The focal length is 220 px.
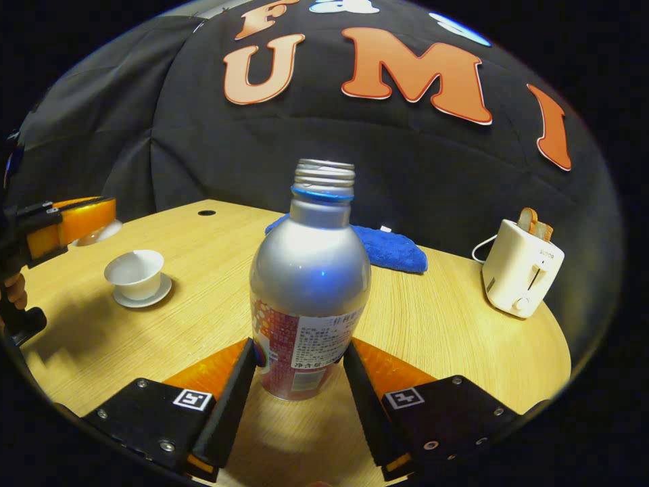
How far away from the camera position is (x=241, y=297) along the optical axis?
0.255 m

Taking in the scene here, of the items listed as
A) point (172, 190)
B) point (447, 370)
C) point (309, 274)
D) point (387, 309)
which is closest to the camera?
point (309, 274)

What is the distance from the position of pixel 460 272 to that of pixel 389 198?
25.4cm

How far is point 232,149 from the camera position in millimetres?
548

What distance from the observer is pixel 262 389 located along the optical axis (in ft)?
0.471

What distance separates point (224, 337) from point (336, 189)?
0.201 m

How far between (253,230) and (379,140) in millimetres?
371

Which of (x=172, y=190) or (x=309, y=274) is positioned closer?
(x=309, y=274)

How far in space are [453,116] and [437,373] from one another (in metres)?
0.508

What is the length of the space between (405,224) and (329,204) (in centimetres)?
46.2

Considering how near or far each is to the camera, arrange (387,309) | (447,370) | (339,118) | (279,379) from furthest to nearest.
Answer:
(339,118), (387,309), (447,370), (279,379)

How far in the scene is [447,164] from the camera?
0.387 metres

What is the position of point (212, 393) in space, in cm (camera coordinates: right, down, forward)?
(-4.9, 7.9, 6.7)

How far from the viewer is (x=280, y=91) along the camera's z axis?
41.6 cm

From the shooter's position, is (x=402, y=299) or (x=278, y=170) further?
(x=278, y=170)

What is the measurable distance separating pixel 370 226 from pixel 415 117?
323 mm

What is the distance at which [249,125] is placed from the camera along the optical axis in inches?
19.27

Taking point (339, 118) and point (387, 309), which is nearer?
point (387, 309)

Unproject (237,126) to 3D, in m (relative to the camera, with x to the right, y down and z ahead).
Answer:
(-0.236, -0.387, 0.500)

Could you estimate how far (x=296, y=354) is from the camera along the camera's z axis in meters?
0.097

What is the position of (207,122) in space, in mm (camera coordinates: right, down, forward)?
(-351, -443, 511)

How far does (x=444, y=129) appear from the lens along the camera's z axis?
347 mm

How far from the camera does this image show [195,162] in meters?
0.605
